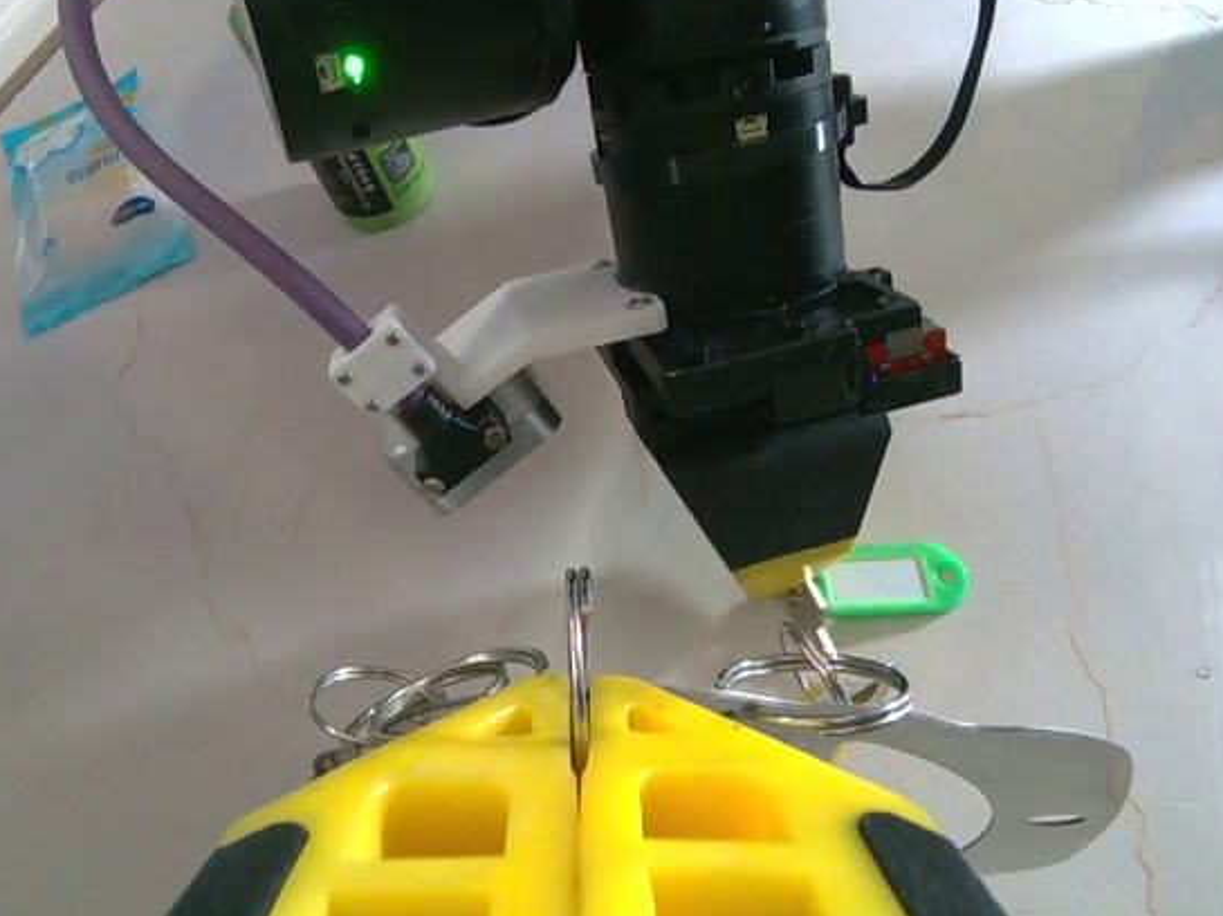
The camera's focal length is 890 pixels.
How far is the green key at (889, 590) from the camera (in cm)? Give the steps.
Actual size ≈ 2.2 cm
Endpoints: (888, 545), (891, 617)
Apparent size = sqrt((891 - 888)^2 + (617 - 545)^2) = 72 px
Depth = focal length * actual size / apparent size = 890 * 2.2 / 72 = 27.2 cm
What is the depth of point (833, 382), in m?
0.189
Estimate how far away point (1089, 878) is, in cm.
21.7
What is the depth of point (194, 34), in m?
0.576
